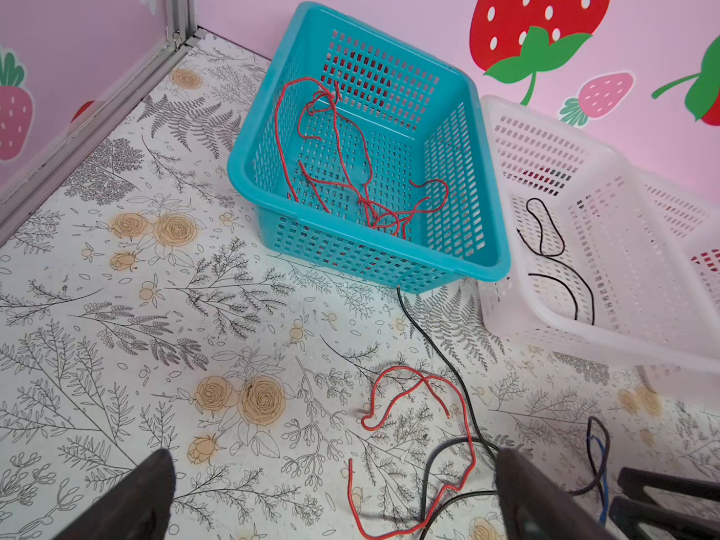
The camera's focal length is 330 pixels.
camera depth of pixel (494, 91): 56.0 cm
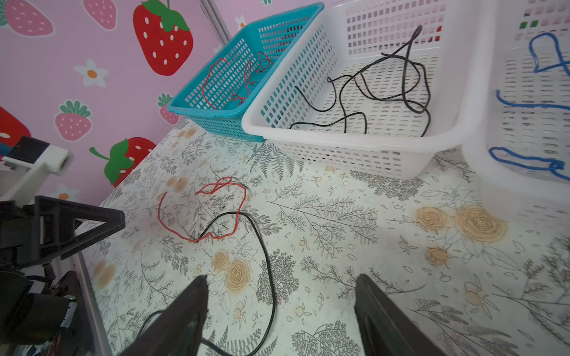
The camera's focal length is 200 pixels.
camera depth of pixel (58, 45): 46.5 cm
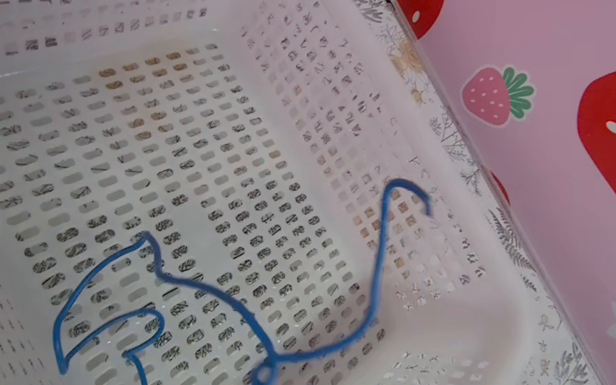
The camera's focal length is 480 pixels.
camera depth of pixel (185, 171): 34.5 cm
